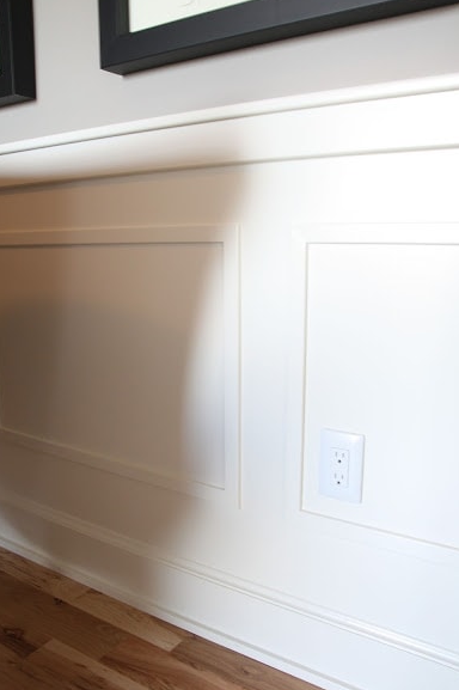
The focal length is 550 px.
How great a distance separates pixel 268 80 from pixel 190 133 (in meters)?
0.13

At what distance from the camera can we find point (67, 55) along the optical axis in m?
0.98

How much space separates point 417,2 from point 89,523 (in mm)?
981

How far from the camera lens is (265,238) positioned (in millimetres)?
769

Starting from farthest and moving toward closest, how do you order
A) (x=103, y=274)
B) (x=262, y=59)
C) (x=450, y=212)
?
1. (x=103, y=274)
2. (x=262, y=59)
3. (x=450, y=212)

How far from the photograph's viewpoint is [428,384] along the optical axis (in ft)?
2.22

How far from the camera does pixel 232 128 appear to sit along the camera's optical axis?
765mm

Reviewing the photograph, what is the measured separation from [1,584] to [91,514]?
9.5 inches

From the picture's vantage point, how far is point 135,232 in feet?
2.92

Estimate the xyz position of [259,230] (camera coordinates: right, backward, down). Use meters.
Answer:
(0.04, -0.77, -0.16)

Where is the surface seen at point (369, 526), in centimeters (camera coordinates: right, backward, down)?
(19, -74, 25)

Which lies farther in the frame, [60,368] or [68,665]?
[60,368]

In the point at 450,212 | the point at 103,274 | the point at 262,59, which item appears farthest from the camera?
the point at 103,274

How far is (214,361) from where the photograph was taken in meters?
0.85

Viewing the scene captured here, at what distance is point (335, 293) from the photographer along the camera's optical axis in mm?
728

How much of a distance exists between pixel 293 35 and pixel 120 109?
0.33 meters

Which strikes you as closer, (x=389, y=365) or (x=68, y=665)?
(x=389, y=365)

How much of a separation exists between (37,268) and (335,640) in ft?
2.68

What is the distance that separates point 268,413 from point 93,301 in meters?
0.38

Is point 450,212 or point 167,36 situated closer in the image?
point 450,212

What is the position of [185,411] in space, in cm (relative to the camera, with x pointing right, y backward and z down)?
(-7, -89, 11)

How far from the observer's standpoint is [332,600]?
31.1 inches

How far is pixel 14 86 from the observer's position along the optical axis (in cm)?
102
